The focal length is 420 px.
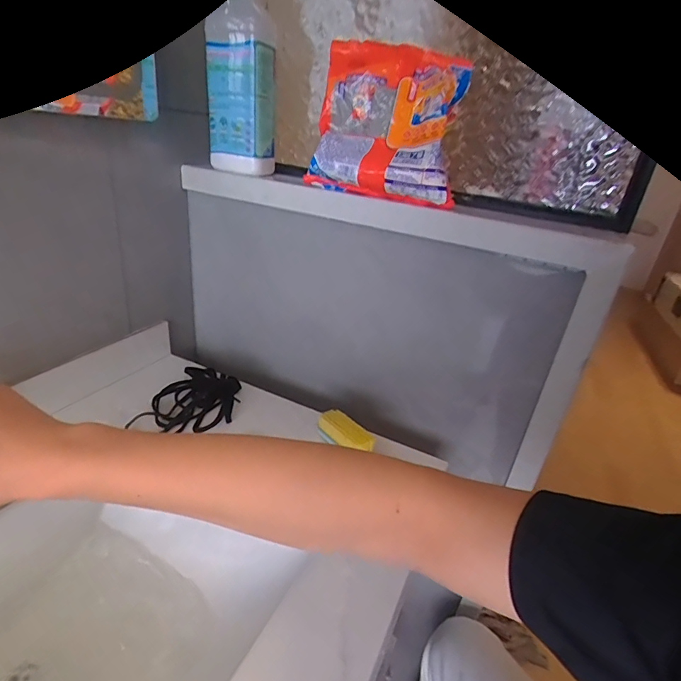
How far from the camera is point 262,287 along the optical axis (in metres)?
0.68

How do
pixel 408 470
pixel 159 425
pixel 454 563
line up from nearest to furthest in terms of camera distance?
pixel 454 563 < pixel 408 470 < pixel 159 425

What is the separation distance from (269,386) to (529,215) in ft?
1.62

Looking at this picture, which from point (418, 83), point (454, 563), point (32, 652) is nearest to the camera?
point (454, 563)

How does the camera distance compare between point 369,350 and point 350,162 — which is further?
point 369,350

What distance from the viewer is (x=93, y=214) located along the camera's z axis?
21.16 inches

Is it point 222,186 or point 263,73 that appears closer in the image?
point 263,73

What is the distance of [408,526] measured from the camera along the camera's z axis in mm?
260

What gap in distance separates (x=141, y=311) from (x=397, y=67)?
1.620 feet

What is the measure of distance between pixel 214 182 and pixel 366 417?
0.43 metres

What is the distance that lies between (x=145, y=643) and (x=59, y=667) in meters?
0.07

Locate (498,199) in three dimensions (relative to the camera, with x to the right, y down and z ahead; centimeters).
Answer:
(20.8, -18.5, 55.5)

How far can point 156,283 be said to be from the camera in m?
0.66

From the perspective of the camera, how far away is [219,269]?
697mm

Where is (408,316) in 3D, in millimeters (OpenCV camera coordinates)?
(94, -33, 586)

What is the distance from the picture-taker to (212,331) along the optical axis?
756 millimetres

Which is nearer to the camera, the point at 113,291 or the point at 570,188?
the point at 570,188

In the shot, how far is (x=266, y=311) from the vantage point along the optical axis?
0.70 m

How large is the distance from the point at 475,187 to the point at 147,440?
48.3 cm

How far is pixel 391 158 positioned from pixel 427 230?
96 millimetres

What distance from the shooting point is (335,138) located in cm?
53.8

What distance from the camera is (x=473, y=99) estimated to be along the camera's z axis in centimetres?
49.0

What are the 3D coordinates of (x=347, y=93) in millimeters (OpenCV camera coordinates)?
(8, -308, 525)
